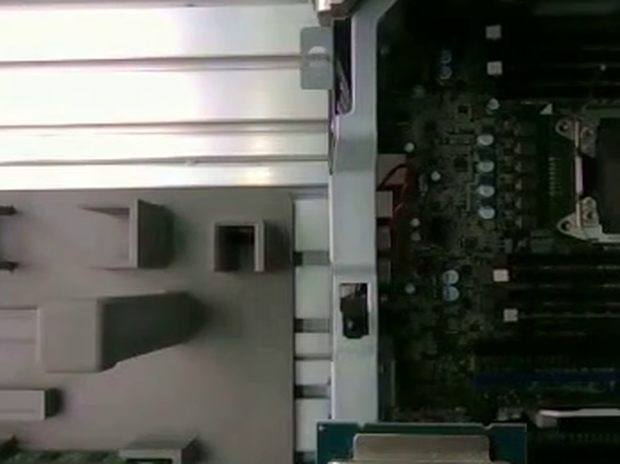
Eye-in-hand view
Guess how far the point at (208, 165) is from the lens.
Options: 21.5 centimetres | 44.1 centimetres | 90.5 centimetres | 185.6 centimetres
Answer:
44.1 centimetres
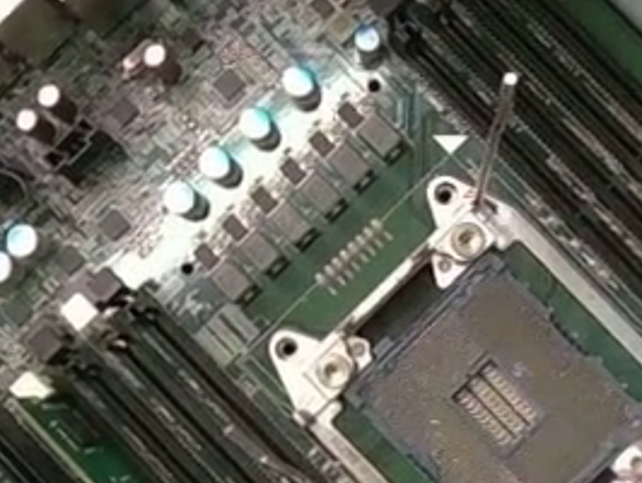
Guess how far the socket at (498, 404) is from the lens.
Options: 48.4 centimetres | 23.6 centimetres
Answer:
23.6 centimetres
